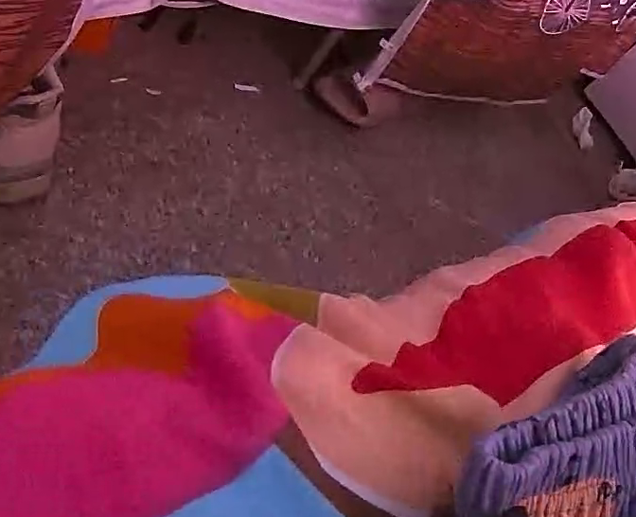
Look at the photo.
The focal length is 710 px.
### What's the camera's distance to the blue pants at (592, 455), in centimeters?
Roughly 15.0 centimeters.

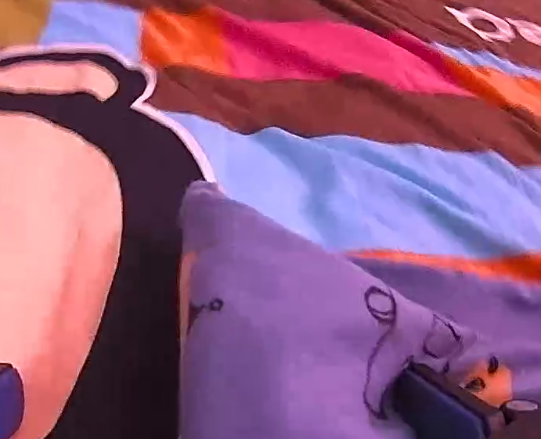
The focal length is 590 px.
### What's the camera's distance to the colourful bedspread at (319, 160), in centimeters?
Roughly 24.4 centimeters.

